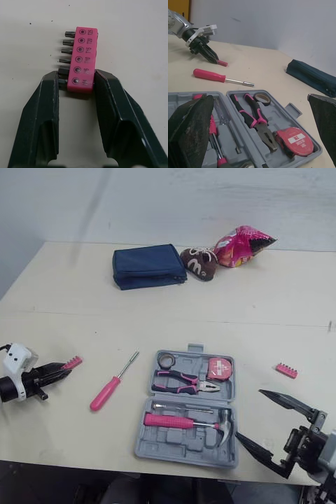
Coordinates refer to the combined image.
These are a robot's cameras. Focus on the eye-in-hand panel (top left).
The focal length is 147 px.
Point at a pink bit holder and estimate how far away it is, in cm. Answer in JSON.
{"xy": [83, 57], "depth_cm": 9.4}
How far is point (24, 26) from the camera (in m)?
0.120
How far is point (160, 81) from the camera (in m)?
0.100
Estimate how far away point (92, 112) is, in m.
0.092
